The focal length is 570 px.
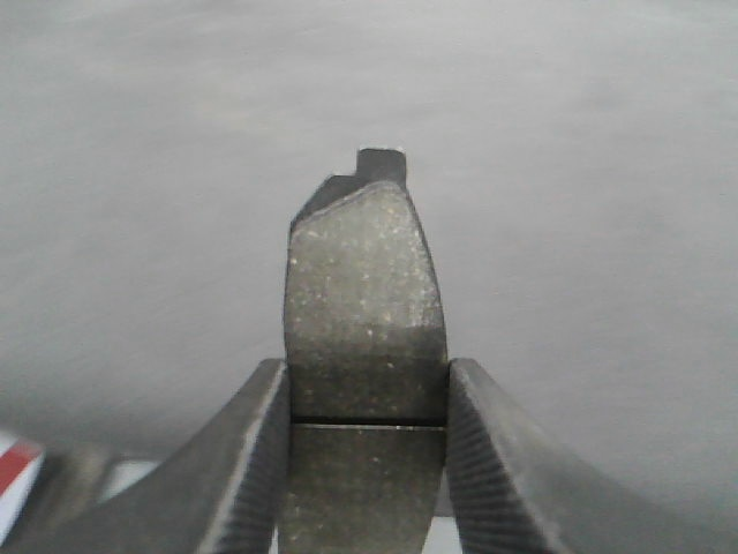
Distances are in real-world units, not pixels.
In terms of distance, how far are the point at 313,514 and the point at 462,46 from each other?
0.641m

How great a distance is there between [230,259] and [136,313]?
0.251 ft

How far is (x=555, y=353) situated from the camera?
391 millimetres

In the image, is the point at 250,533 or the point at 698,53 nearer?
the point at 250,533

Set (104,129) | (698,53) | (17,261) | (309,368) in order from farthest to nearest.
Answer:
(698,53)
(104,129)
(17,261)
(309,368)

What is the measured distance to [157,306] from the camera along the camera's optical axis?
412mm

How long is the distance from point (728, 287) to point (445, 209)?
219mm

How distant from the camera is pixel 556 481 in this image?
7.5 centimetres

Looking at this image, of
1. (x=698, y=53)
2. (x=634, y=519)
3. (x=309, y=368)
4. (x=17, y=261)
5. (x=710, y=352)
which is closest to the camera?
(x=634, y=519)

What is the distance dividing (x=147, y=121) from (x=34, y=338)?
25.4 centimetres

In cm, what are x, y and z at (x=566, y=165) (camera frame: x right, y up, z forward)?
(18.6, 8.8, 53.5)

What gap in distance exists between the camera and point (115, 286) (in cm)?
42.4

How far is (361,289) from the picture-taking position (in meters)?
0.114

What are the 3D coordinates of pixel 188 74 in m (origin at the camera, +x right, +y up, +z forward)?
(-0.192, 0.201, 0.623)

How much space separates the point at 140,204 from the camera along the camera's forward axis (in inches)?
19.02

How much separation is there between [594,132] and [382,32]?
10.99 inches

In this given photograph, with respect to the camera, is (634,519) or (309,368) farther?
(309,368)

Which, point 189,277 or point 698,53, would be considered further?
point 698,53

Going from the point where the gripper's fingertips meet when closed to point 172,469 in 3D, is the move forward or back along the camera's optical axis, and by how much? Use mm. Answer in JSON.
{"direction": "back", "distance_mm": 43}

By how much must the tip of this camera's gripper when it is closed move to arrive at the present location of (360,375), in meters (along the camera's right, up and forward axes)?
(-0.001, 0.007, -0.005)

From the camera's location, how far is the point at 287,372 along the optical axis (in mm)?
112

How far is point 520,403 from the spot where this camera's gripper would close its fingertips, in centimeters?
27.2

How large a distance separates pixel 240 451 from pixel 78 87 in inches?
24.77

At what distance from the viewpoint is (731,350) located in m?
0.392

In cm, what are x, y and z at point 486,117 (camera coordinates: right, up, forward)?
(12.2, 14.7, 58.9)

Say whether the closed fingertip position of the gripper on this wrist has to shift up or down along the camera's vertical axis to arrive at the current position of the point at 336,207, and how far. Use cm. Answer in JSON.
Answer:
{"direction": "up", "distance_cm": 4.1}

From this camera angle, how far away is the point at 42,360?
38.7 centimetres
